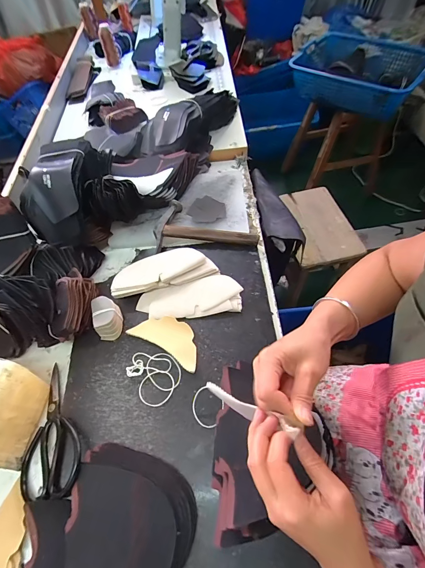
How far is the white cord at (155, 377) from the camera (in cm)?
47.2
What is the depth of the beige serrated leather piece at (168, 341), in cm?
49.8
